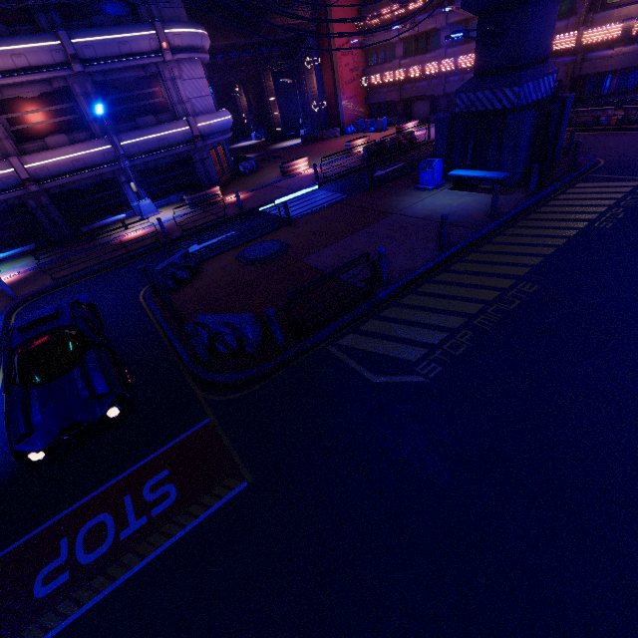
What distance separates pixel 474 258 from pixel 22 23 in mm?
24151

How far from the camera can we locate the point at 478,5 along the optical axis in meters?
12.0

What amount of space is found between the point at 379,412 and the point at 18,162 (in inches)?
879

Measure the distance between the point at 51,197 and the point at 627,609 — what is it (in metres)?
26.8

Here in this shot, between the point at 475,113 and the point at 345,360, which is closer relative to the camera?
the point at 345,360

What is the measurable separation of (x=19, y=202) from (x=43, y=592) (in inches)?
854

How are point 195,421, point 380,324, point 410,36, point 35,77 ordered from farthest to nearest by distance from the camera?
1. point 410,36
2. point 35,77
3. point 380,324
4. point 195,421

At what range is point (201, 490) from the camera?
538cm

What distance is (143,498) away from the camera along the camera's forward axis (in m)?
5.45

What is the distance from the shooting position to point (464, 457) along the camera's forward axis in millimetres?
5047

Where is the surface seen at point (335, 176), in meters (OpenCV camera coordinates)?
(1.06, -9.19, 20.64)

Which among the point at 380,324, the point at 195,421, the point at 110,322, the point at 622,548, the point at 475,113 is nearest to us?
the point at 622,548

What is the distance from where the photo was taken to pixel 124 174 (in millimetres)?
20203

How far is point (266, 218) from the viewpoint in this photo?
16766 mm

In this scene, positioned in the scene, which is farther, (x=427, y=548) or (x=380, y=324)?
(x=380, y=324)

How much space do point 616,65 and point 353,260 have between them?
26219 mm

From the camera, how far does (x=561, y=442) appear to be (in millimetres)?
4965

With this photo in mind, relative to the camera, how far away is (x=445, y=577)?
154 inches

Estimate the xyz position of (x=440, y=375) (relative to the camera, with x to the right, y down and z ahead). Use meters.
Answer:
(2.44, 1.14, 6.44)

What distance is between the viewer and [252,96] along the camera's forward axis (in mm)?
45438

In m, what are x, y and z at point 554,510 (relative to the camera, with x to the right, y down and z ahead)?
(3.15, 2.57, 4.27)

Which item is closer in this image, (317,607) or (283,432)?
(317,607)

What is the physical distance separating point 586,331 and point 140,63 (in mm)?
24833
